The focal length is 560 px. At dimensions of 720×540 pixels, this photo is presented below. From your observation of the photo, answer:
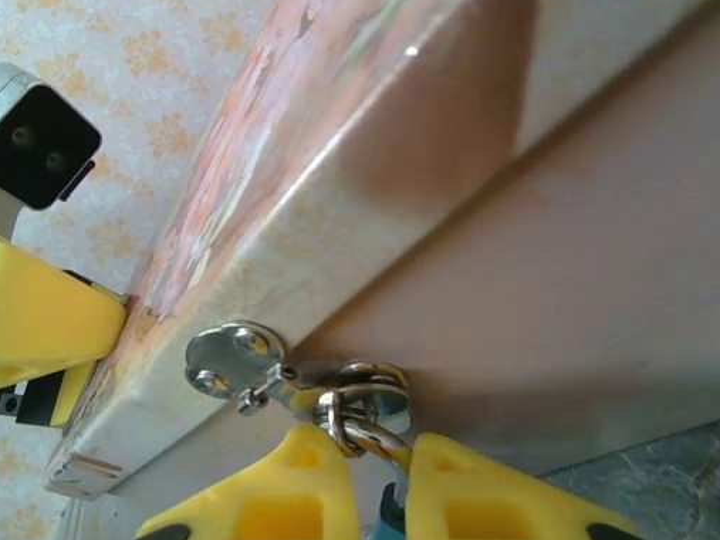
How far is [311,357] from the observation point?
0.09 metres

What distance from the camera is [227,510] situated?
0.07 meters

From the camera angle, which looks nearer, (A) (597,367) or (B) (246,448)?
(A) (597,367)

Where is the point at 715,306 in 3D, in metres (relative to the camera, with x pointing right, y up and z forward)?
(0.045, -0.005, 0.068)

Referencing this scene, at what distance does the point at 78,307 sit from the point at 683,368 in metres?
0.15

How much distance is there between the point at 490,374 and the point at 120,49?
2.243 feet

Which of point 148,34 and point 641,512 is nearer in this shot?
point 641,512

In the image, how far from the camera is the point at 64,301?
0.16 meters

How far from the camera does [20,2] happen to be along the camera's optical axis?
60.1 cm

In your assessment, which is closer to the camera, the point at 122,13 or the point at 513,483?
the point at 513,483

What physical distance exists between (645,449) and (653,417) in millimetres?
13

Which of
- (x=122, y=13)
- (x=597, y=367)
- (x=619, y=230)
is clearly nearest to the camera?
(x=619, y=230)

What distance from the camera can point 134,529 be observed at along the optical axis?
0.39m

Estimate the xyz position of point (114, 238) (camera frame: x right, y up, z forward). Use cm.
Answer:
(-29.1, 3.8, 67.0)

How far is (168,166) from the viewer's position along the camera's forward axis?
0.68m

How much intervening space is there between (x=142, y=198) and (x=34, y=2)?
23.4cm

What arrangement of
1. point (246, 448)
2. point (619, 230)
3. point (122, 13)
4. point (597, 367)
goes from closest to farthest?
point (619, 230) → point (597, 367) → point (246, 448) → point (122, 13)

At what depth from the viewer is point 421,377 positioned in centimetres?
9.3

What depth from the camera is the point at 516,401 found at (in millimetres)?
95

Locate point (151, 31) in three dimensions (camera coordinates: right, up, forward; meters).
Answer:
(-0.244, 0.279, 0.650)

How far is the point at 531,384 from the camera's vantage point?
89 millimetres

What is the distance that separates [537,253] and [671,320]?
0.074ft

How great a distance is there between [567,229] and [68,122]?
0.22 meters
